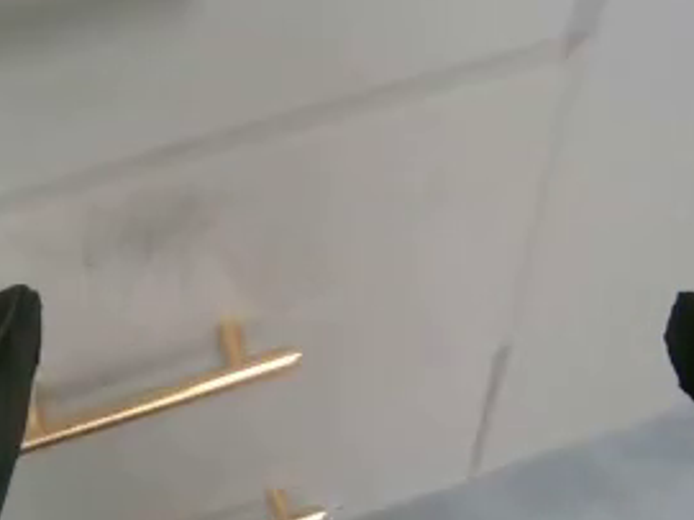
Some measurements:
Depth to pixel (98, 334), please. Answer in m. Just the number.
0.390
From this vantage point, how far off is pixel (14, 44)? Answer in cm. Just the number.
26.3
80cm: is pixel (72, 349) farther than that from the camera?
no
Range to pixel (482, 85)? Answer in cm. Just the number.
36.6
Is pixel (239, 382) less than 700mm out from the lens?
yes
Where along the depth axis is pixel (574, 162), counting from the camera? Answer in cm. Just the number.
43.6
